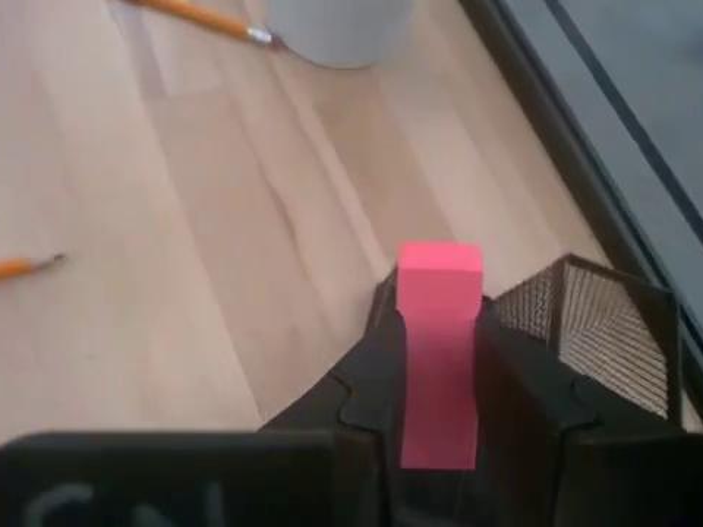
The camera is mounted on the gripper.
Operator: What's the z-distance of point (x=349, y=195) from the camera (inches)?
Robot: About 10.8 in.
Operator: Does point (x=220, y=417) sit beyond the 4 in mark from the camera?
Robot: Yes.
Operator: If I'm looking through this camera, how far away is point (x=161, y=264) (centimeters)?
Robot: About 23.8 cm.
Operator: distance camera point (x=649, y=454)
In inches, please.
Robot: About 1.6 in.
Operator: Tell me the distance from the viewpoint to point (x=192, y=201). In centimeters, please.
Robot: About 25.2 cm.
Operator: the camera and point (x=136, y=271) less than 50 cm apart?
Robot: Yes.
